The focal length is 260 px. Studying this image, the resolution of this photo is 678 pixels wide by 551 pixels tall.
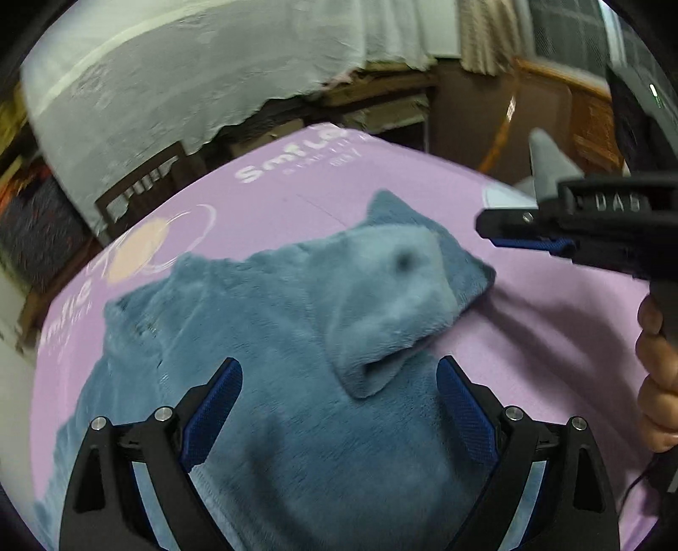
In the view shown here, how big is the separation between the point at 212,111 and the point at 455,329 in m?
1.05

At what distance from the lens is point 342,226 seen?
26.2 cm

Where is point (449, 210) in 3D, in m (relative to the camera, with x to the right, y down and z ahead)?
(0.115, -0.081, 0.249)

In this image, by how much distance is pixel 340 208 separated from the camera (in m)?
0.29

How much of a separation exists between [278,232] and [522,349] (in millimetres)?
259

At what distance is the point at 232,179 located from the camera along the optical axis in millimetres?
417

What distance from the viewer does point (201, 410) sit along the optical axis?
0.235 ft

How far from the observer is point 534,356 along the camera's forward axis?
136mm

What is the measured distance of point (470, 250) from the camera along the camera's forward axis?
0.21 meters

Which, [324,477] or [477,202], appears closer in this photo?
[324,477]

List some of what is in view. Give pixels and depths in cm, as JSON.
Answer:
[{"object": "fuzzy blue garment", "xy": [271, 339], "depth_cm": 16.0}, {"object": "pink printed sheet", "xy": [530, 322], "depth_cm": 15.2}]

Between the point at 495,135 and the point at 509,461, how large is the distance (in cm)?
145.9

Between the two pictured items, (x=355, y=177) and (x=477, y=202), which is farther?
(x=355, y=177)

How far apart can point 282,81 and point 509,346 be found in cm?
114.9

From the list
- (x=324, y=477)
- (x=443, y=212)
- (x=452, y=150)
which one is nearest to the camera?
(x=324, y=477)

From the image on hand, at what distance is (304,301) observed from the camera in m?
0.18

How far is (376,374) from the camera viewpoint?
13.5 cm

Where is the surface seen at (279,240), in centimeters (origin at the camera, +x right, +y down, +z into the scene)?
(-6.6, -5.0, 26.9)
